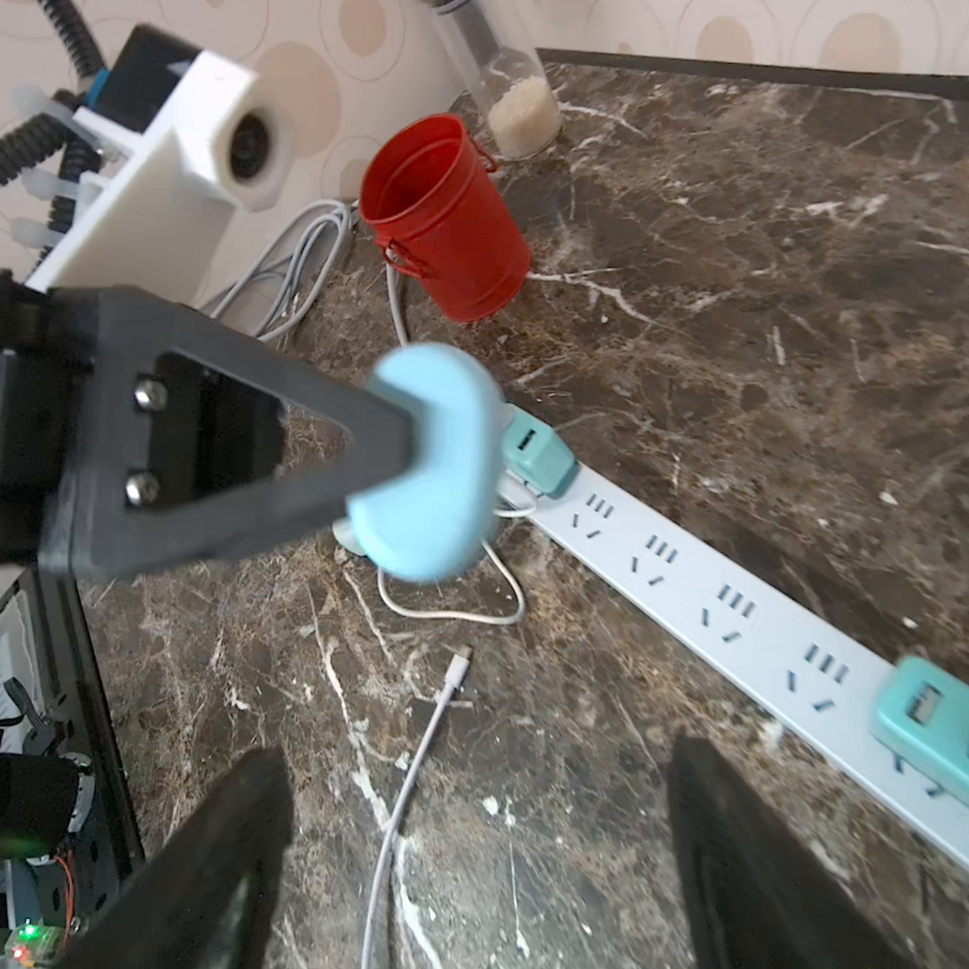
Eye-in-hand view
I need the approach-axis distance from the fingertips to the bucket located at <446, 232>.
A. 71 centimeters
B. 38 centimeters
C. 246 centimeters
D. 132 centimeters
B.

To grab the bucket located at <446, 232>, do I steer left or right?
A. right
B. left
B.

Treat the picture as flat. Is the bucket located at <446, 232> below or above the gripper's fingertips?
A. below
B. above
B.

